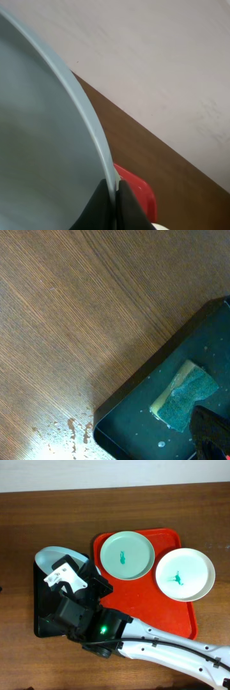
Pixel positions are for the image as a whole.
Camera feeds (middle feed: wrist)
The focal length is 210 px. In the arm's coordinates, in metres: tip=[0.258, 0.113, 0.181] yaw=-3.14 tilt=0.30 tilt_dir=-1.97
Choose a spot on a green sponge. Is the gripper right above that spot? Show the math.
Green sponge: pixel (185, 395)
Going straight down, the gripper lands at: (72, 345)
Gap right in the image ≈ 0.158 m
Gap up in the image ≈ -0.070 m
Image right, in the arm's axes = (cos(yaw), sin(yaw)) = (cos(-3.14), sin(-3.14)) = (-1.000, -0.002)
Image up, in the arm's axes = (-sin(yaw), cos(yaw)) = (0.002, -1.000)
Move = gap right × image right + gap up × image up = 0.158 × (-1.000, -0.002) + (-0.070) × (0.002, -1.000) = (-0.158, 0.070) m
Goal = tip + move = (0.258, 0.113) + (-0.158, 0.070) = (0.100, 0.183) m
Length of the move = √((-0.158)² + 0.070²) = 0.173 m
Lined up (within 0.02 m)? 0.173 ≥ 0.02, so no
